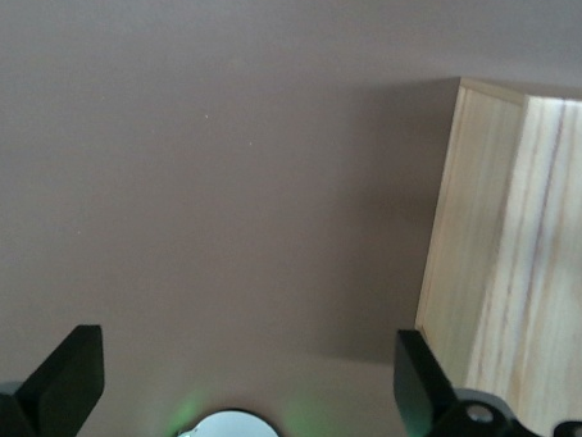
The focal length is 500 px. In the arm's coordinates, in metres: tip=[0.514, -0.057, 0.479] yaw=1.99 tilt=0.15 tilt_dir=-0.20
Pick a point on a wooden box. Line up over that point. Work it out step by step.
Wooden box: at (559, 268)
Spot straight below the gripper: (307, 138)
Gap right in the image ~ 0.228 m
Gap up in the image ~ -0.082 m
Image right, in the arm's axes = (cos(yaw), sin(yaw)) = (cos(1.99), sin(1.99)) = (-0.407, 0.913)
Image up, in the arm's axes = (-sin(yaw), cos(yaw)) = (-0.913, -0.407)
Move = gap right * image right + gap up * image up = 0.228 * (-0.407, 0.913) + (-0.082) * (-0.913, -0.407) = (-0.018, 0.242) m
Target = tip + move = (0.514, -0.057) + (-0.018, 0.242) = (0.496, 0.185) m
Distance to move = sqrt((-0.018)**2 + 0.242**2) = 0.243 m
Already lined up (within 0.02 m)? 0.243 >= 0.02, so no
